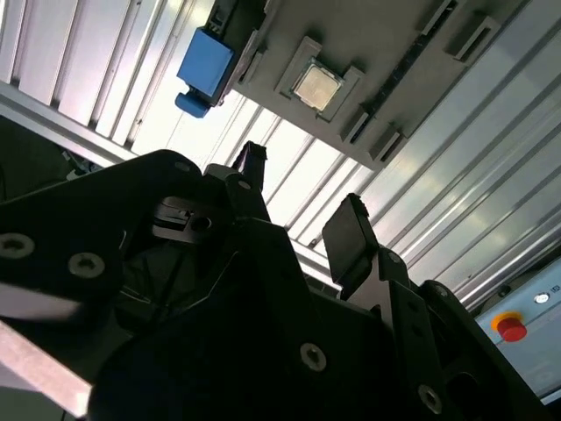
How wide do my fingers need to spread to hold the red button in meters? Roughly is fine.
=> approx. 0.03 meters
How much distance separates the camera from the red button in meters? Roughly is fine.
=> approx. 0.41 meters
